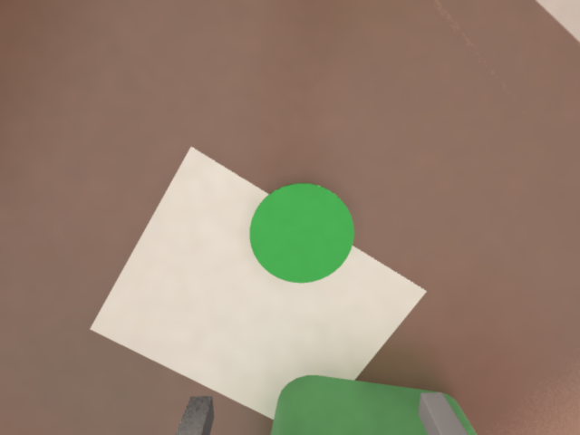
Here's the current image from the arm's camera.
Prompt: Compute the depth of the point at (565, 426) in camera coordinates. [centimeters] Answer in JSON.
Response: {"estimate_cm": 38.7}

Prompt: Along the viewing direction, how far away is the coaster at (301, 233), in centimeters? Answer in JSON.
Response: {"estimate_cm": 31.3}

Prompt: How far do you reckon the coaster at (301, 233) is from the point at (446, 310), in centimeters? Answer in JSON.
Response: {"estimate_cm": 16.4}

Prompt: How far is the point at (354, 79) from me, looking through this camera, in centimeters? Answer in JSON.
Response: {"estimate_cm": 28.5}

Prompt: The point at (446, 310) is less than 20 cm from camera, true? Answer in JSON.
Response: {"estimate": false}

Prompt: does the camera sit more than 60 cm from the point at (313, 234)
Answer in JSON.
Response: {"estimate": false}

